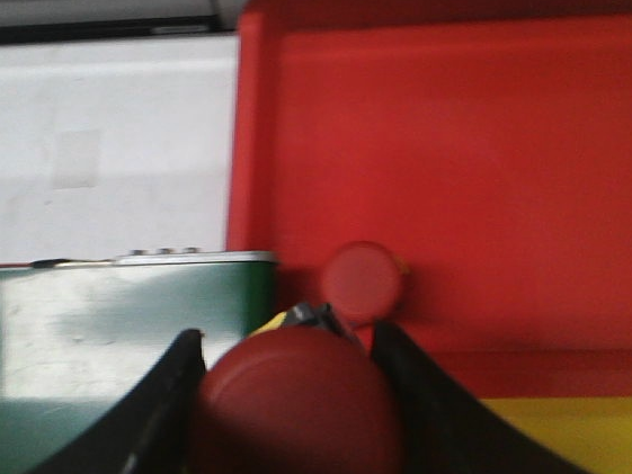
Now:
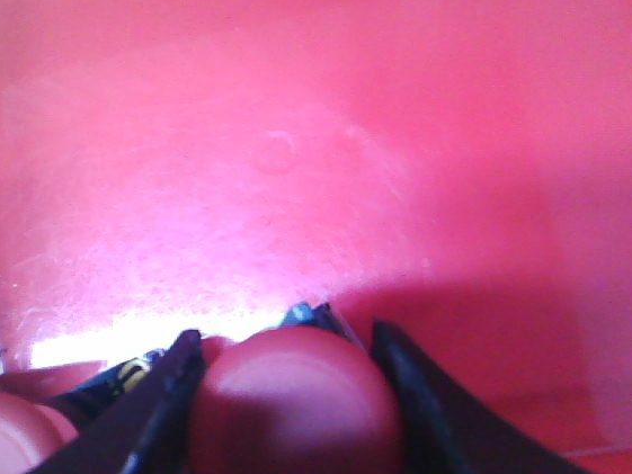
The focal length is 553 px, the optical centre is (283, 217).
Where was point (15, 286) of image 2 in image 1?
[291, 223]
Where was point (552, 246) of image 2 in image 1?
[608, 249]
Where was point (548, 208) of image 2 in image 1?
[607, 230]
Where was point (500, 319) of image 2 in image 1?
[576, 283]
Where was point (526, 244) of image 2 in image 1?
[594, 247]
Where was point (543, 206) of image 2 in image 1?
[605, 229]
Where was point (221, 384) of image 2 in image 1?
moved
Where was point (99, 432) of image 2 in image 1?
on the gripper
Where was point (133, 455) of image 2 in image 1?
on the gripper
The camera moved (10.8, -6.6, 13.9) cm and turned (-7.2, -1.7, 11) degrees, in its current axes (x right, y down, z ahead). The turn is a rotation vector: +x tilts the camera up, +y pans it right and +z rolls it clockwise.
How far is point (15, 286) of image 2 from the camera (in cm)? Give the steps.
Match in image 1: (291, 223)
Lens distortion: small
With the camera's turn undone = (291, 223) rotated by (7.2, 1.7, -11) degrees = (302, 150)
Parallax in x = 302 - 15 = 287 px
Pixels from centre = 302 - 283 = 19 px
Depth = (focal length × move right - pixels from centre × move ahead) / parallax = (553 × 10.8 - 19 × 13.9) / 287 = (5972.4 - 264.1) / 287 = 5708.3 / 287 = 19.9 cm
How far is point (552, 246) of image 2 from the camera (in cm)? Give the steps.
Match in image 1: (608, 249)
Lens distortion: small
With the camera's turn undone = (608, 249) rotated by (7.2, 1.7, -11) degrees = (626, 114)
Parallax in y = 114 - 246 = -132 px
Pixels from centre = 114 - 217 = -103 px
Depth = (focal length × move down - pixels from centre × move ahead) / parallax = (553 × (-6.6) - (-103) × 13.9) / (-132) = (-3649.8 - (-1431.7)) / (-132) = -2218.1 / (-132) = 16.8 cm
